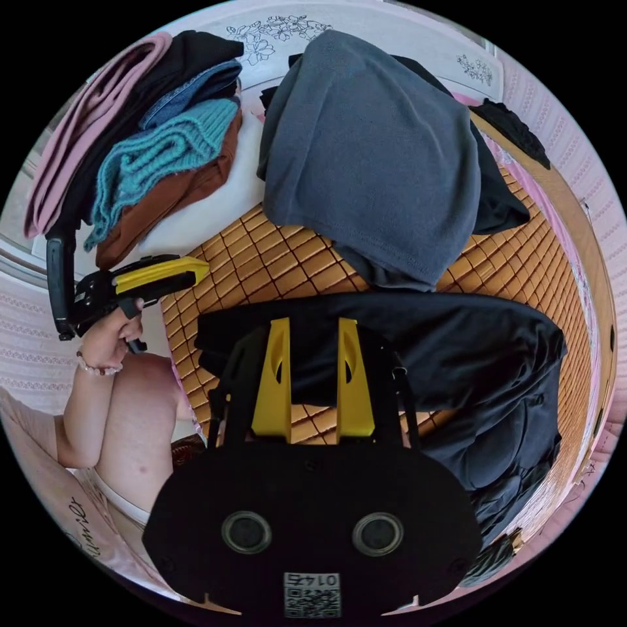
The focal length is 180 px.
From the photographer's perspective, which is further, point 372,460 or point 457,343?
point 457,343

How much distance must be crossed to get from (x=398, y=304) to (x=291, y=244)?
0.434 feet

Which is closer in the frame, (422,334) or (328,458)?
(328,458)

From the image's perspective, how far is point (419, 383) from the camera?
152 mm

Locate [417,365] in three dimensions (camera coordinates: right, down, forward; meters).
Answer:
(0.099, 0.044, 0.154)

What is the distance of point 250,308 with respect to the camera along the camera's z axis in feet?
0.623

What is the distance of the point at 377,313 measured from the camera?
166 millimetres

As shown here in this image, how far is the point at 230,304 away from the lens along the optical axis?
0.202 metres

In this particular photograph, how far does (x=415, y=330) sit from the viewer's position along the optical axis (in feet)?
0.517

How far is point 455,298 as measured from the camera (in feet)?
0.482

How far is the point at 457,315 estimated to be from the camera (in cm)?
14.8

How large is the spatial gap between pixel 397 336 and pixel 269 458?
0.151 metres

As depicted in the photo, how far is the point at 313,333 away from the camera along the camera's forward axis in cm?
17.5

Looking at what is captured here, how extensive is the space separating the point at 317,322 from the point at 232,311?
0.098 meters

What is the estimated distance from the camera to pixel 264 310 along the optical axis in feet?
0.612

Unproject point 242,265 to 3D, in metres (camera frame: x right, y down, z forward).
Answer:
(-0.086, -0.065, 0.208)

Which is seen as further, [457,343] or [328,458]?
[457,343]

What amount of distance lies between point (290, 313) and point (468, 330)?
186 millimetres

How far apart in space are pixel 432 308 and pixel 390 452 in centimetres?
15.1

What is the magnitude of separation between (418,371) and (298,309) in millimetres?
132

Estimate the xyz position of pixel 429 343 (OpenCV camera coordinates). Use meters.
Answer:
(0.109, 0.022, 0.151)
